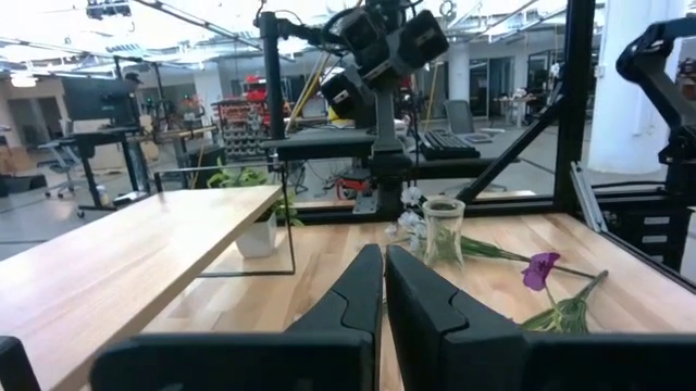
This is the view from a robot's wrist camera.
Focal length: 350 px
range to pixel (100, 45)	431 cm
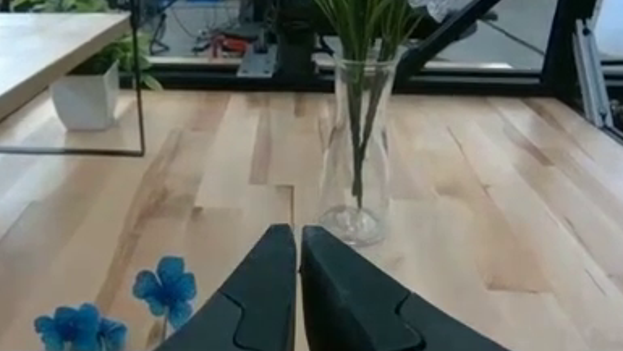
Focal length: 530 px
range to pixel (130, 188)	48 cm
